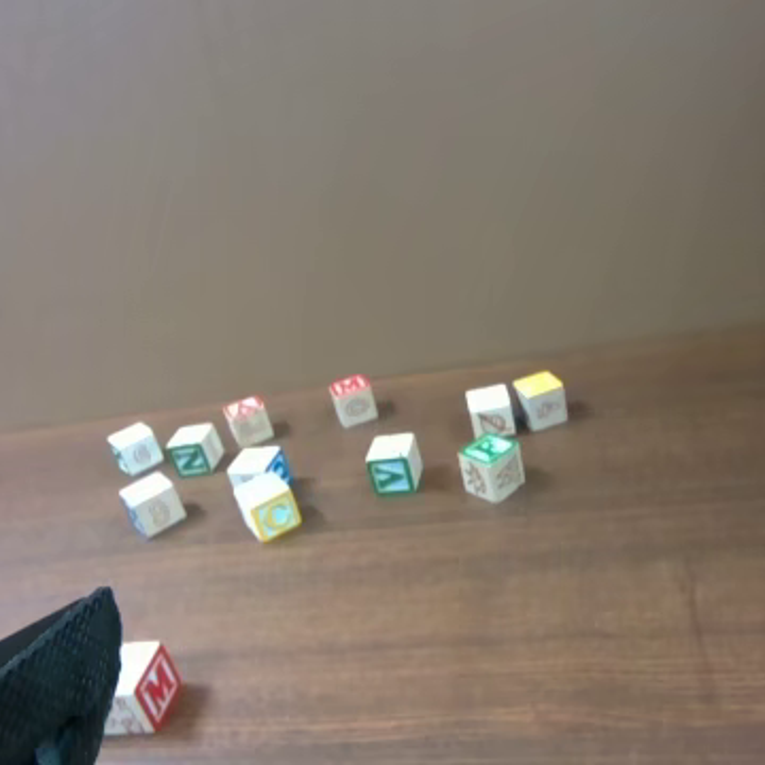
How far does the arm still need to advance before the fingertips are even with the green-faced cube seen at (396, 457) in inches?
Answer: 12.8
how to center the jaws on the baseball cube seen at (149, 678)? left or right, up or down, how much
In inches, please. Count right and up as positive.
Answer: -5.7, -7.6
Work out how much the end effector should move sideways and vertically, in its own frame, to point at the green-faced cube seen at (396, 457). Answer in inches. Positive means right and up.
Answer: -1.6, -6.5
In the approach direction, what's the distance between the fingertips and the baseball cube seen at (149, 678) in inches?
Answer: 6.4
